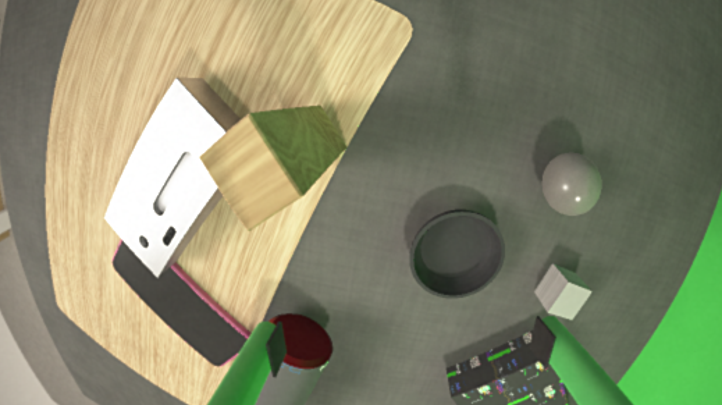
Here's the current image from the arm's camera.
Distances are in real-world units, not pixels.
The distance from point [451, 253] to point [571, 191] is 4 in.
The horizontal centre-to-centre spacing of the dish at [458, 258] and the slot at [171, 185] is 7 in.
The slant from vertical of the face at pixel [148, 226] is 90 degrees.
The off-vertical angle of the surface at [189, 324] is 90 degrees.
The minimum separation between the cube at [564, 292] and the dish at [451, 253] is 2 in.
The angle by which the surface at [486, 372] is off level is 90 degrees.
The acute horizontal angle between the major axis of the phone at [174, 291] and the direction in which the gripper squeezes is 49 degrees.
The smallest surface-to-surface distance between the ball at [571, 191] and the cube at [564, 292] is 2 in.
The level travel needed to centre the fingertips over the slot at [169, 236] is 6 in.
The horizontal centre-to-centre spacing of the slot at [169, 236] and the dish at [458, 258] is 8 in.
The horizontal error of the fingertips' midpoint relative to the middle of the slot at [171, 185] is 6 in.
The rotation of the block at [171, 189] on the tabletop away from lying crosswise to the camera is 44 degrees.
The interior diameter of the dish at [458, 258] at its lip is 2 in.
